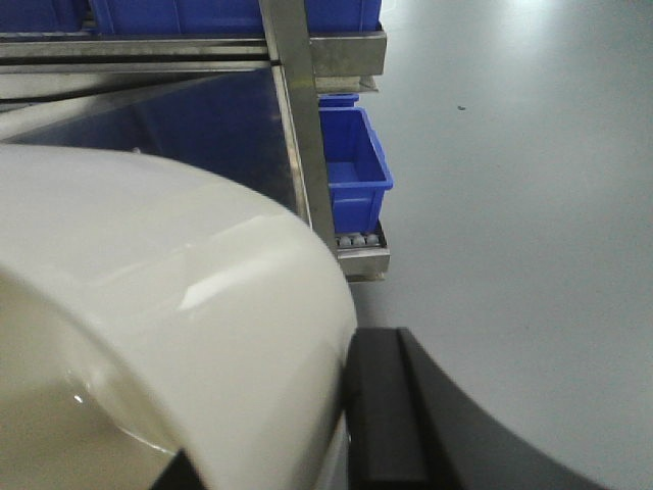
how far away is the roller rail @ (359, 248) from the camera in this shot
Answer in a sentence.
The camera is separated from the roller rail @ (359, 248) by 1.215 meters.

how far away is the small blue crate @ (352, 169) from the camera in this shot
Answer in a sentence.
The camera is separated from the small blue crate @ (352, 169) by 1.446 meters.

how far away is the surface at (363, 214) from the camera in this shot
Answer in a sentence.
The camera is separated from the surface at (363, 214) by 1.199 meters.

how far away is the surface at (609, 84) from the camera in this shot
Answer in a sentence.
The camera is separated from the surface at (609, 84) by 2.310 meters.

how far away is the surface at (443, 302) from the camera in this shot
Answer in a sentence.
The camera is separated from the surface at (443, 302) by 1.407 meters.

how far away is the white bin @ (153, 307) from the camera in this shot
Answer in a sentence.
The camera is separated from the white bin @ (153, 307) by 0.073 meters.

